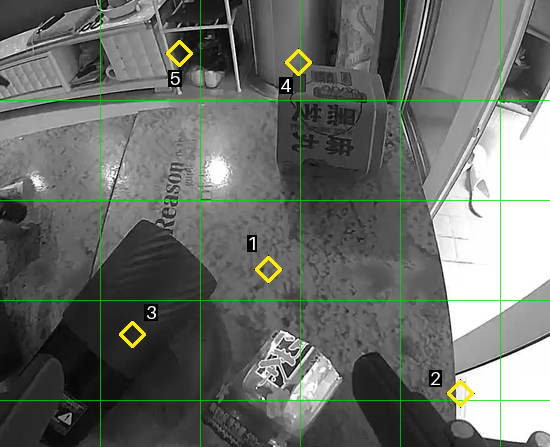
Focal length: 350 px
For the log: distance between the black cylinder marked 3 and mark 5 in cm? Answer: 166.7 centimeters
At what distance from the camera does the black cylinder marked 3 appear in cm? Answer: 20.0 centimeters
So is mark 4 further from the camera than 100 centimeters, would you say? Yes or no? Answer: Yes
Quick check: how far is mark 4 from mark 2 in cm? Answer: 142.4 centimeters
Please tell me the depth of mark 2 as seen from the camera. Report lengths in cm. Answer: 77.1 centimeters
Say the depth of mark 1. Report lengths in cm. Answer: 29.6 centimeters
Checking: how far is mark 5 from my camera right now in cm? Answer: 153.8 centimeters
